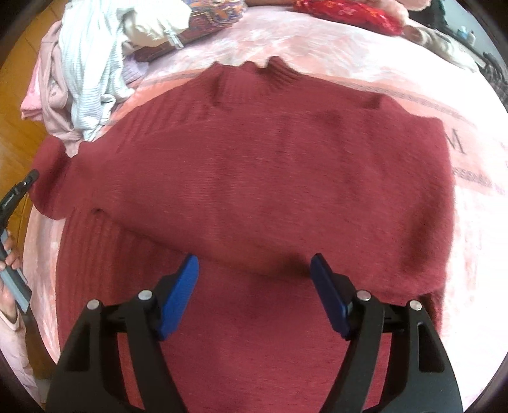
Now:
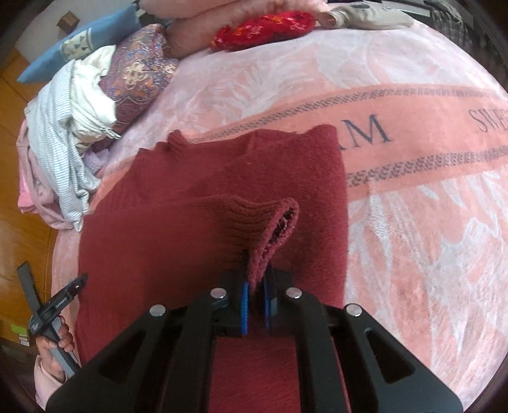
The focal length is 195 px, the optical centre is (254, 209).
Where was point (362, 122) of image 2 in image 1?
[448, 130]
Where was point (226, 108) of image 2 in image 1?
[330, 62]
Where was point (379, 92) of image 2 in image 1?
[457, 115]
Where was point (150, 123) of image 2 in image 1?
[220, 47]
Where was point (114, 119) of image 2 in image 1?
[185, 27]
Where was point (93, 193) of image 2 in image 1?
[119, 103]
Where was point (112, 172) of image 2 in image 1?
[157, 83]
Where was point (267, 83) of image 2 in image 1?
[369, 60]
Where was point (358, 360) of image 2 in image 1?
on the gripper
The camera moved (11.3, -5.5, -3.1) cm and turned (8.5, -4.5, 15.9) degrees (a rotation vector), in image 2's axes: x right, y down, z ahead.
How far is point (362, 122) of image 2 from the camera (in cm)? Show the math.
Same point in image 1: (448, 130)
Lens distortion: too large to triangulate
Estimated depth: about 16.8 cm
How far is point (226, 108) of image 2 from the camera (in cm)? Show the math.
Same point in image 1: (330, 62)
Lens distortion: too large to triangulate
Estimated depth: about 26.8 cm
